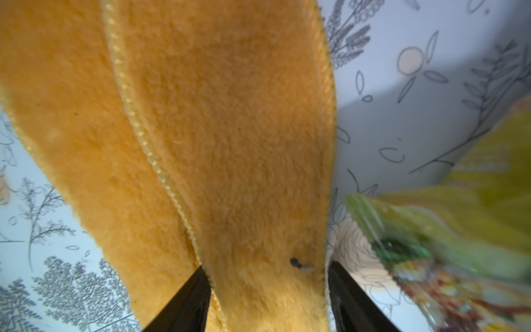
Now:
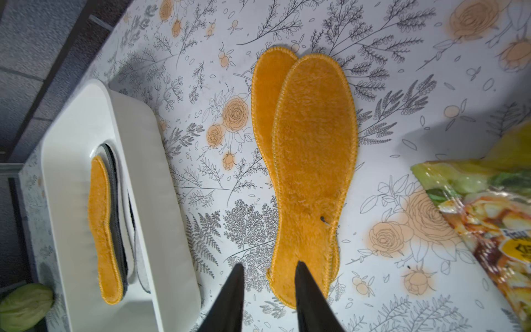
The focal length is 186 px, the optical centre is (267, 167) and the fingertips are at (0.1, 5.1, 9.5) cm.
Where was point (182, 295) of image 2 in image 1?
out of view
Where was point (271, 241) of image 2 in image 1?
[133, 314]
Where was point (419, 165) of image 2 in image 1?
[360, 199]
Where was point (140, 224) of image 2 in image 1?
out of view
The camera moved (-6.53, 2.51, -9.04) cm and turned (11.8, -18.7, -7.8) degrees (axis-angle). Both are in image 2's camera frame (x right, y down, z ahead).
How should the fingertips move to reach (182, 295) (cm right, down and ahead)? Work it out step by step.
Same point in image 1: out of view, so can't triangulate
Depth ≈ 23.1 cm
Right of the camera ≈ -10.6 cm
Down from the camera ≈ 14.9 cm
From the fingertips = (right, down, depth) - fingertips = (-10.6, 14.9, 23.1) - (0.1, 5.1, 9.5) = (-10.7, 9.8, 13.6) cm
Would closing now pinch that exact spot? no
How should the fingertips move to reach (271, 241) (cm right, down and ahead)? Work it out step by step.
Same point in image 1: (133, 314)
Lens distortion: small
With the camera's turn undone = (133, 314) rotated by (-11.8, 18.7, 7.8) degrees = (176, 334)
Disparity in x = 176 - 271 = -95 px
Pixels from centre = 176 - 267 = -91 px
Depth = (focal length * move right - pixels from centre * move ahead) / disparity = (186 * (-6.53) - (-91) * (-9.04)) / (-95) = (-1214.58 - 822.64) / (-95) = -2037.22 / (-95) = 21.4 cm
Right of the camera ≈ 0.5 cm
Down from the camera ≈ 7.9 cm
From the fingertips = (right, down, depth) - fingertips = (0.5, 7.9, 21.4) - (0.1, 5.1, 9.5) = (0.4, 2.8, 11.9) cm
Would closing now pinch that exact spot? no
